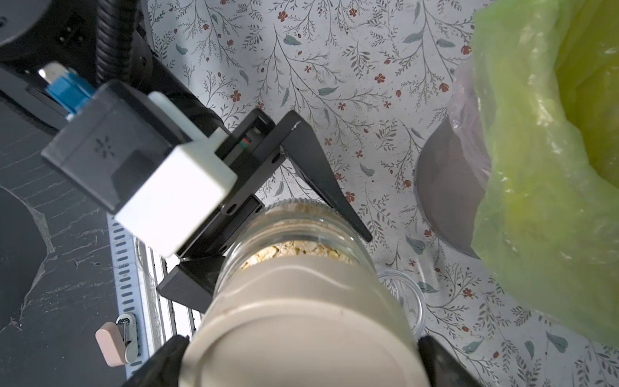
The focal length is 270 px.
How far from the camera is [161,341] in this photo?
412 mm

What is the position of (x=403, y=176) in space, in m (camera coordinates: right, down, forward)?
(0.151, -0.026, 0.436)

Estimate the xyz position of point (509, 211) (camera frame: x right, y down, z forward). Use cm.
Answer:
(14.2, 1.2, 19.2)

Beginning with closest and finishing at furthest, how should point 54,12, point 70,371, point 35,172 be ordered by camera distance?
1. point 54,12
2. point 70,371
3. point 35,172

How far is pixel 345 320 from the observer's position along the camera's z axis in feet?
0.245

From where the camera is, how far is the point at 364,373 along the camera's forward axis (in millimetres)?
82

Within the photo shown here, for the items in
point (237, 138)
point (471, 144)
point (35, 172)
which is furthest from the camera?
point (35, 172)

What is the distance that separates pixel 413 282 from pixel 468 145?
23.0 cm

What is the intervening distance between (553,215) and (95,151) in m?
0.222

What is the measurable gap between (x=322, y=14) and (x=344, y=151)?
0.806ft

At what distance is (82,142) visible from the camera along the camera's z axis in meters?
0.080

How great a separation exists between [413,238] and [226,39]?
0.464 meters

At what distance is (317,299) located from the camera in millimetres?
75

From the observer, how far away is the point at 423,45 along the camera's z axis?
1.557ft

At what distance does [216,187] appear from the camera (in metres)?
0.085

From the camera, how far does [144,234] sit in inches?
3.31

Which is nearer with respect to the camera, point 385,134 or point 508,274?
point 508,274

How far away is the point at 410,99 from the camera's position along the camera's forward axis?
45.8cm

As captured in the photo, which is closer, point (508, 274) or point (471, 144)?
point (508, 274)

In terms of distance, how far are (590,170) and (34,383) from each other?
703 mm

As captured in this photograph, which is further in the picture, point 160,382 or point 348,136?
point 348,136

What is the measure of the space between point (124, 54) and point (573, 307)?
0.272m

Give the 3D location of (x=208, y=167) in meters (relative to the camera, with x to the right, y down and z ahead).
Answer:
(-0.033, -0.008, 0.088)
